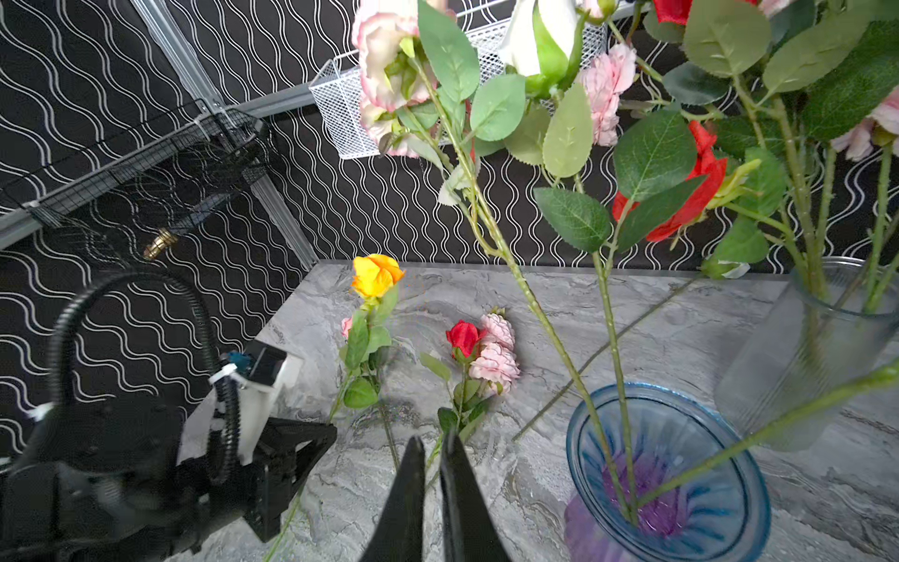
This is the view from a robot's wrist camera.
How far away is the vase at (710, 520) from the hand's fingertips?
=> 20.5 centimeters
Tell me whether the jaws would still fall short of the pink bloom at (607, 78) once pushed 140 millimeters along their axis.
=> Yes
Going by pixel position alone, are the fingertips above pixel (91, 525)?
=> Yes
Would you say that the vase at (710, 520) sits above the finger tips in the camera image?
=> No
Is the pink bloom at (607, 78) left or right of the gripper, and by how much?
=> Right by 14.4 centimeters
